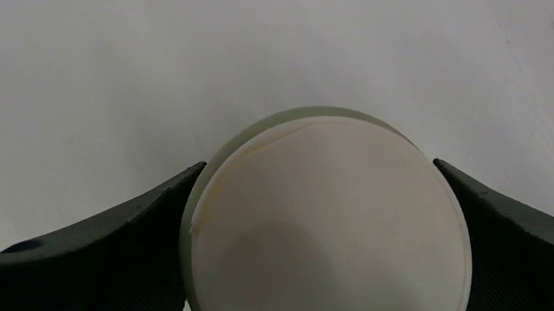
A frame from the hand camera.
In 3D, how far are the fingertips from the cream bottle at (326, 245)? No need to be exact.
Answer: Distance is 8 centimetres.
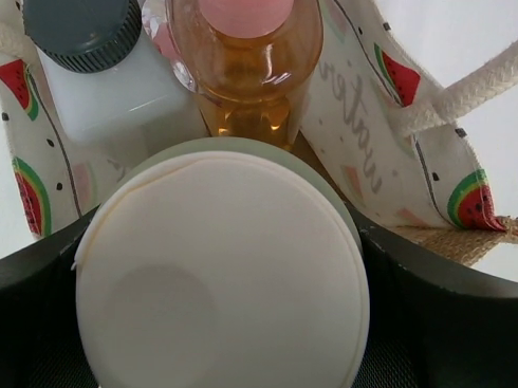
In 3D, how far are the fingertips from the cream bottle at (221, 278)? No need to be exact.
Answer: Distance is 7 centimetres.
